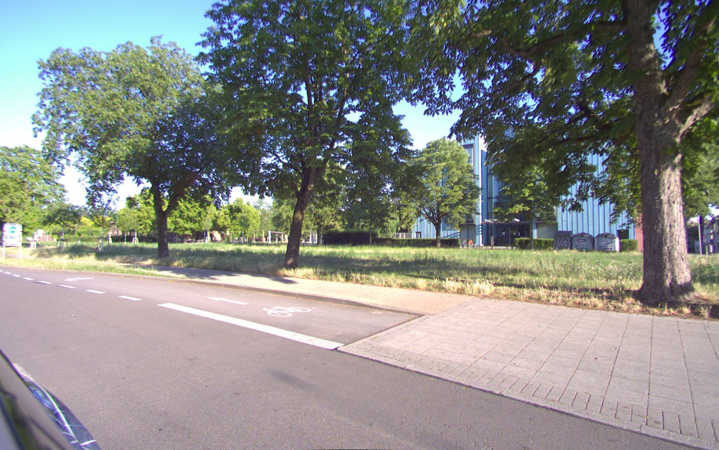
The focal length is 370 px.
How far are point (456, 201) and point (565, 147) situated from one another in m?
22.5

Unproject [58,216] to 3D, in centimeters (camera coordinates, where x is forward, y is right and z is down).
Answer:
(3316, -2626, -61)

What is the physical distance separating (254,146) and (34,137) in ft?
34.9

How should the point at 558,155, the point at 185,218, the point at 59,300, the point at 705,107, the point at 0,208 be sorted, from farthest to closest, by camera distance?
1. the point at 185,218
2. the point at 0,208
3. the point at 558,155
4. the point at 59,300
5. the point at 705,107

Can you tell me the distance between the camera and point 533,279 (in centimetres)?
962

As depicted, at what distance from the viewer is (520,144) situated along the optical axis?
1157 centimetres

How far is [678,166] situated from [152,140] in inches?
748

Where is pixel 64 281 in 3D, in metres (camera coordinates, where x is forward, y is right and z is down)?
(12.81, -9.92, 1.91)

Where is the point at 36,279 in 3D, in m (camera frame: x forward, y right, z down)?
(13.59, -11.53, 1.97)

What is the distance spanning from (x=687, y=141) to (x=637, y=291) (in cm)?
265

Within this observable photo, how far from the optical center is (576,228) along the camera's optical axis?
4135 centimetres

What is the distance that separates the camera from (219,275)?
1283 cm

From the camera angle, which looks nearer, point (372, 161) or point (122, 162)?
point (372, 161)

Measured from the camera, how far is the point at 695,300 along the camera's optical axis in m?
6.16

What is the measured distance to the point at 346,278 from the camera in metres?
10.7

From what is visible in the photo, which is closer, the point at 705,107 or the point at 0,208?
the point at 705,107

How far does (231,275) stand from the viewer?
12.6m

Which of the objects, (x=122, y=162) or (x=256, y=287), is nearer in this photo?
(x=256, y=287)

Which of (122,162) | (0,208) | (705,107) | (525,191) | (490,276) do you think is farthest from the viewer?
(0,208)

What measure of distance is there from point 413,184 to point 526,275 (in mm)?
4430

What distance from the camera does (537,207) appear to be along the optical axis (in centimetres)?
3085

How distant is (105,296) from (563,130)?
1301 centimetres

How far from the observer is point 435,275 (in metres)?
11.2
